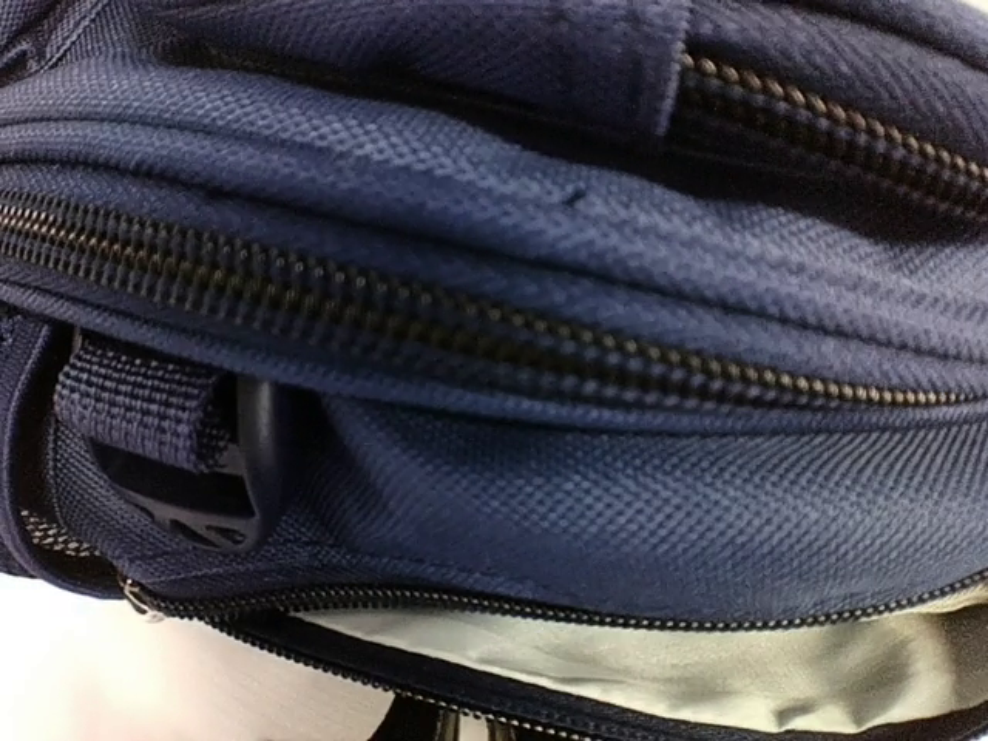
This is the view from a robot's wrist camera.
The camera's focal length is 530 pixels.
[request] If an object sitting exactly at the photo's centre swapped places with the black buckle at (224, 510), which way would that object move, right or left?
[reply] left
[request] Would cropping away the right half of this picture keep the black buckle at (224, 510) in view?
[reply] yes
